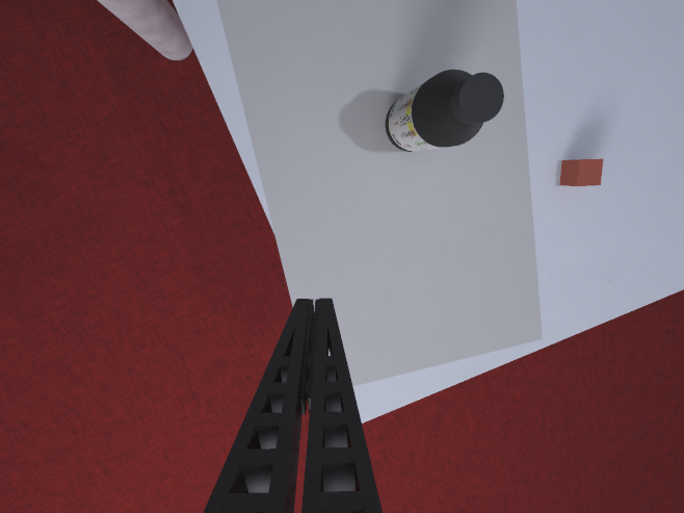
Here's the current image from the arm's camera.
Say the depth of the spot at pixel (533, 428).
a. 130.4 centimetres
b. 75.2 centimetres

a.

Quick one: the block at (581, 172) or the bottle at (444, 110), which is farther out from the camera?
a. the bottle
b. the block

b.

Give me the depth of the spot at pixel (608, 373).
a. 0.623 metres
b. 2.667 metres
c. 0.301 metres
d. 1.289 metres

d.

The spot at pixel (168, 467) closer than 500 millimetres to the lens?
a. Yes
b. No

b.

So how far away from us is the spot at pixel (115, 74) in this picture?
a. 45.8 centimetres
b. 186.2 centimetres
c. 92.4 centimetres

c.

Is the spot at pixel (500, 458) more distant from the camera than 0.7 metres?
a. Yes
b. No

a.

